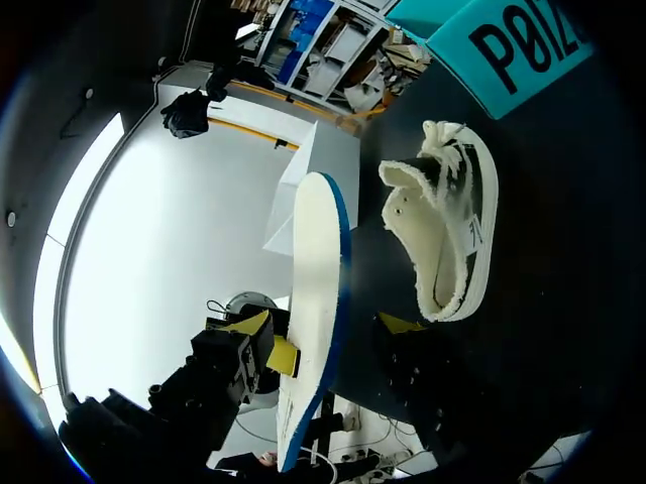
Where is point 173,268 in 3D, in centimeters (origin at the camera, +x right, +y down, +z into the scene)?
(-111.7, 21.4, 127.5)

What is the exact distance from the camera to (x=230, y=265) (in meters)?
1.483

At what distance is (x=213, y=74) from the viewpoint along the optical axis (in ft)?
4.252

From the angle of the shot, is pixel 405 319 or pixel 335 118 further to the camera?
pixel 335 118

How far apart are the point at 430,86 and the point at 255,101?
6.717 ft

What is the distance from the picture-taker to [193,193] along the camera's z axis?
1.457m

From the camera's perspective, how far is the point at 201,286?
1346 mm

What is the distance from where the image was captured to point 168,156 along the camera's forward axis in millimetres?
1400

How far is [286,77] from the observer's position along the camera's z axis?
1755 millimetres

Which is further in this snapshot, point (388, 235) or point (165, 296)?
point (165, 296)

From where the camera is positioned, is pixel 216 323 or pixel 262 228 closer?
pixel 216 323

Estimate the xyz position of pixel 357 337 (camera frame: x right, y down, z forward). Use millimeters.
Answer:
(62, 184, 368)

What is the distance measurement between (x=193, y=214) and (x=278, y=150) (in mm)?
967

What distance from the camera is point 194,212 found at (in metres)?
1.436

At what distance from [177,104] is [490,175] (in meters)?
1.749

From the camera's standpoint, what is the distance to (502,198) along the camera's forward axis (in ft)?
0.604

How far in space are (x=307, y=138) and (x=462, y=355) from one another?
626 mm
